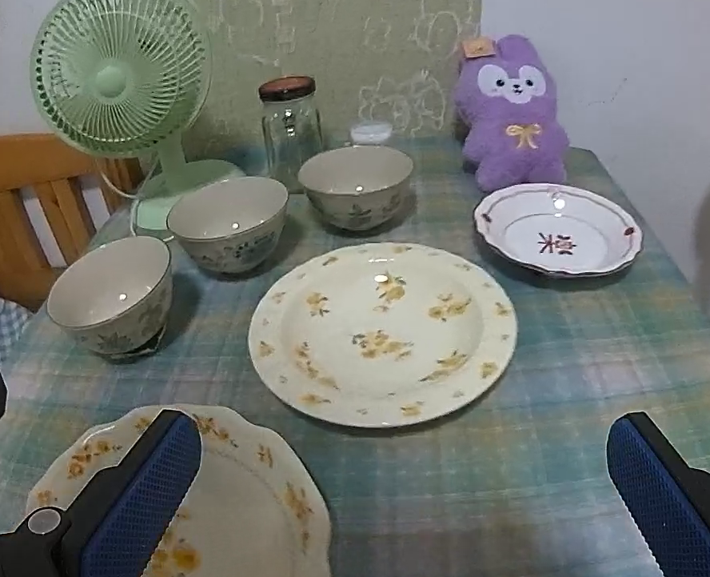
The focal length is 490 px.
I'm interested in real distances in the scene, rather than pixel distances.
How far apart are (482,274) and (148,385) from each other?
0.997 ft

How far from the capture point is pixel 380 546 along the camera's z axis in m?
0.269

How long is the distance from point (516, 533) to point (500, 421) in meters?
0.089

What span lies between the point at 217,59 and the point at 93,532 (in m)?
0.717

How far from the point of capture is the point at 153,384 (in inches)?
15.43

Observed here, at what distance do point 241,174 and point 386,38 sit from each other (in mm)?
280

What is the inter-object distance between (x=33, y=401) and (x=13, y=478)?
0.085 m

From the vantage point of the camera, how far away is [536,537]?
0.259 metres

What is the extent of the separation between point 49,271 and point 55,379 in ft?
2.054

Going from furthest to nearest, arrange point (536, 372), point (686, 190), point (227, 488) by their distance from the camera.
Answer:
point (686, 190), point (536, 372), point (227, 488)

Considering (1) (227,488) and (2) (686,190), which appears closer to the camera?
(1) (227,488)

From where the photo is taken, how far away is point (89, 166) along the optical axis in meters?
0.734

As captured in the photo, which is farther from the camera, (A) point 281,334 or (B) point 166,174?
(B) point 166,174

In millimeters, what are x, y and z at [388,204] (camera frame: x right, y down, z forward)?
(34, -85, 497)

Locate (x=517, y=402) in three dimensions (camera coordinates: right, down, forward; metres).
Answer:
(0.118, 0.085, 0.342)

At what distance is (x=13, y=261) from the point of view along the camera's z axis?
0.877 meters

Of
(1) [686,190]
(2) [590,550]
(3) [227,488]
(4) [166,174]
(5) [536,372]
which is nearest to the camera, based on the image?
(2) [590,550]

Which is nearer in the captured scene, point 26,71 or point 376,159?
point 376,159

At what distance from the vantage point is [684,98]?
620 millimetres

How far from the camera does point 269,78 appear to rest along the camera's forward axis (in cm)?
67.4

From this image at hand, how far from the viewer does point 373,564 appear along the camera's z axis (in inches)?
10.24

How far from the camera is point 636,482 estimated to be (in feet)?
0.287

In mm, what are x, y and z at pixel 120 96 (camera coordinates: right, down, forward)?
(-252, -198, 450)
